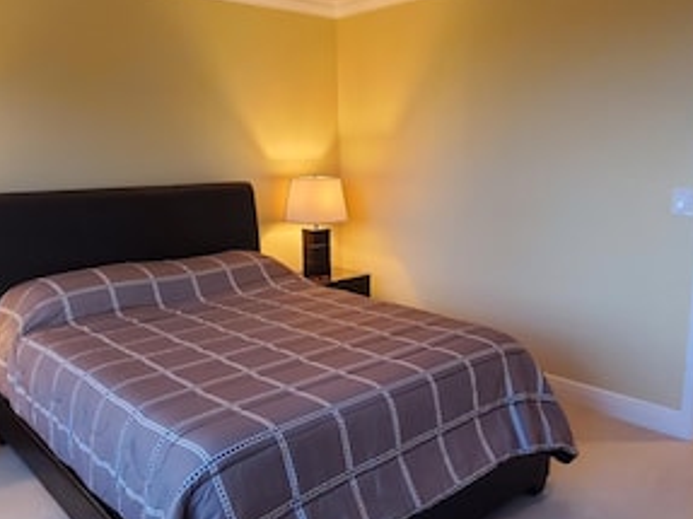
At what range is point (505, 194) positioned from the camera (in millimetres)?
3417

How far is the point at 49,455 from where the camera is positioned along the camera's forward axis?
2.38 m

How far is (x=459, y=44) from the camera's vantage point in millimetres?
3495

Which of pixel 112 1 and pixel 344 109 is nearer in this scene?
pixel 112 1

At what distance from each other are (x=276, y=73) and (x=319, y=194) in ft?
2.69

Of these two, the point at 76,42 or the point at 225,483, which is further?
the point at 76,42

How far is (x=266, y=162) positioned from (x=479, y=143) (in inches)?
54.2

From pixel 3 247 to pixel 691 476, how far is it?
128 inches

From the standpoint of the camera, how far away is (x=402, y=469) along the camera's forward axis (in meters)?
1.87

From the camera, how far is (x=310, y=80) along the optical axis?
4.14 meters

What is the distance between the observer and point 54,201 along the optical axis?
308 cm

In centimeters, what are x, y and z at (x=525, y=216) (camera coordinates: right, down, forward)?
(100, -24, 335)

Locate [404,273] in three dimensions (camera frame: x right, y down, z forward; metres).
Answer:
(0.40, 0.10, 4.10)

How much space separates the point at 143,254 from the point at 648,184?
102 inches

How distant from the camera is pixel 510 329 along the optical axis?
3540 millimetres

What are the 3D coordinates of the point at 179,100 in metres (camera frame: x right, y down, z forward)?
(-0.94, -0.91, 3.57)

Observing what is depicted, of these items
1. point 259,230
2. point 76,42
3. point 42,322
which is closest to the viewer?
point 42,322

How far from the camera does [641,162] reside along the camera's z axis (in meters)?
2.84

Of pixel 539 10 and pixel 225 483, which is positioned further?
pixel 539 10

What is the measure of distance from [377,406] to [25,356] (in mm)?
1542

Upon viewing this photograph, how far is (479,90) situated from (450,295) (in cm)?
125

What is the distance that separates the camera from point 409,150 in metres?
3.90

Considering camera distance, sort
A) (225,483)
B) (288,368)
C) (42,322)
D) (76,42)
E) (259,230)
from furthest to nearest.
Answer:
1. (259,230)
2. (76,42)
3. (42,322)
4. (288,368)
5. (225,483)
